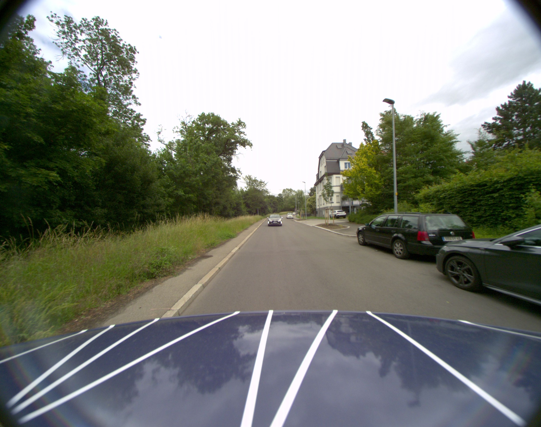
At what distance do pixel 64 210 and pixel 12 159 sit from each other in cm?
361

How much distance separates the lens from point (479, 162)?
1611cm

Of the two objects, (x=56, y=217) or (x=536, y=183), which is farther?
(x=56, y=217)

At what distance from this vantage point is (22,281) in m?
3.33

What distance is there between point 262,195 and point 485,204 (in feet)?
172

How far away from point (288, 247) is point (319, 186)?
40.8 m

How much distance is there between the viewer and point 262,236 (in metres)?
13.4

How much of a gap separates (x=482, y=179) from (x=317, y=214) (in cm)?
4466

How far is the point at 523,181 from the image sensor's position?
20.4 ft

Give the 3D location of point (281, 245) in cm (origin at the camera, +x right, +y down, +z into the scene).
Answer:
(52, 149, 957)

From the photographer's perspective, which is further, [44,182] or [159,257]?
[44,182]

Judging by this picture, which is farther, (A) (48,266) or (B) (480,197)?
(B) (480,197)

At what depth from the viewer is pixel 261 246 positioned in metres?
9.45

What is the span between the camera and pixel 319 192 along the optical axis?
154 ft

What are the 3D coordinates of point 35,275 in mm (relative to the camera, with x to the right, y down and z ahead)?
(-5076, 1282, 4080)

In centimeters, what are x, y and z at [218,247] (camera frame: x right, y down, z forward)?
(-256, 152, 918)

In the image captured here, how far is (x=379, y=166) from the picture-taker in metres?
20.9

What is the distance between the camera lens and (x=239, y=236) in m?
13.0

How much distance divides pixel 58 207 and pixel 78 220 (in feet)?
7.66

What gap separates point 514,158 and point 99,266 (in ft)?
52.3

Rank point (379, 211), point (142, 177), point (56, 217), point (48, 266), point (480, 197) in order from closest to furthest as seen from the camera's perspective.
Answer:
point (48, 266) < point (480, 197) < point (56, 217) < point (142, 177) < point (379, 211)

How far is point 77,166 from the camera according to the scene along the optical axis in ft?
24.8

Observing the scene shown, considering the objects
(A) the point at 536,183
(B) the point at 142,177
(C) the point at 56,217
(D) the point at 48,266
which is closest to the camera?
(D) the point at 48,266
